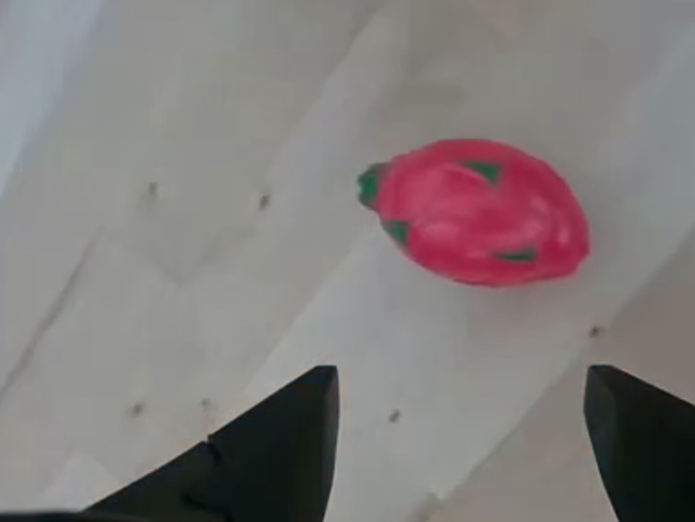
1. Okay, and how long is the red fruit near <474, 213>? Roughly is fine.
7 centimetres
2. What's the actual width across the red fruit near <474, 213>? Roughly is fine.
5 centimetres
